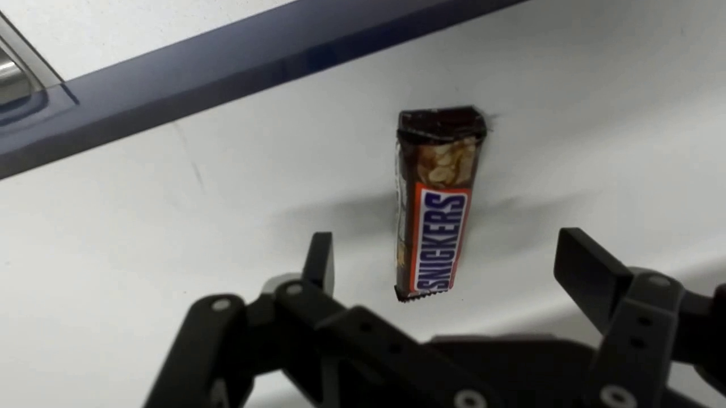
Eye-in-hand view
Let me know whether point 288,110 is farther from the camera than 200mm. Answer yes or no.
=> No
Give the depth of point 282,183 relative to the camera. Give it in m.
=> Roughly 0.169m.
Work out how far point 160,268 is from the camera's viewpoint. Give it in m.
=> Depth: 0.189m.
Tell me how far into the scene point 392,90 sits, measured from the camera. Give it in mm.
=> Roughly 150mm from the viewpoint.
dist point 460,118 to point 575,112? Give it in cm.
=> approx 5.5cm
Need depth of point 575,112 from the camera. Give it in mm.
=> Depth: 172mm.
